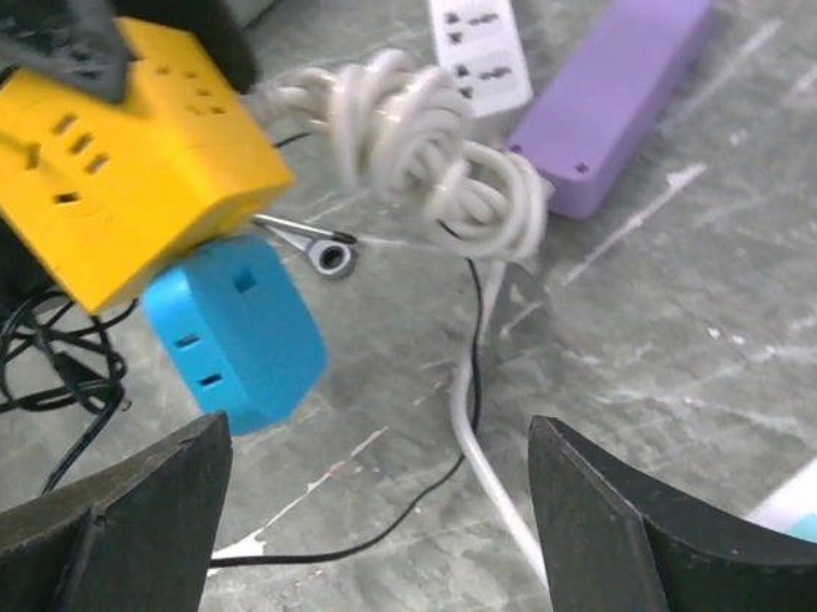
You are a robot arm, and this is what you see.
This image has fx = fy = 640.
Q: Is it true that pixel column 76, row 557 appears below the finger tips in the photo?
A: yes
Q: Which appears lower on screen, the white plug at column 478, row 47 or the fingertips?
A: the fingertips
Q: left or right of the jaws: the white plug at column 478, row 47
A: right
